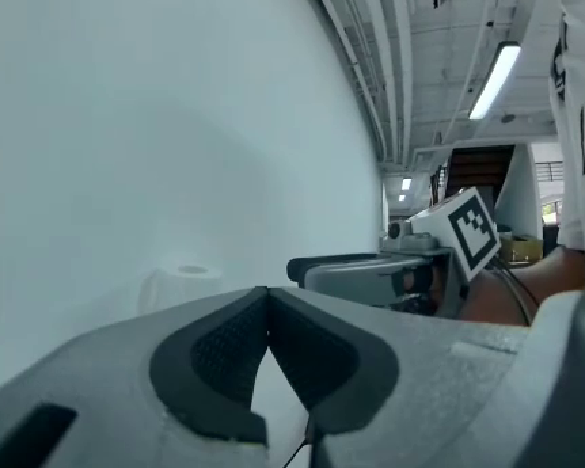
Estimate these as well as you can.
How far does point (x=418, y=120) lie from the point of view of this shot in centimeters? Roughly is fine. Answer in JSON. -> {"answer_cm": 252}
How far does point (x=204, y=185) lie from the point of view of this shot in centimeters? Roughly is fine. Answer in JSON. -> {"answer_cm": 31}
Let me know the depth of point (x=139, y=246). (in centimeters) Roughly is fine. Answer in JSON. -> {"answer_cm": 23}
Guess how far point (x=243, y=86) is from the lens. (in centimeters) Roughly is fine. Answer in JSON. -> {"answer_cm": 37}
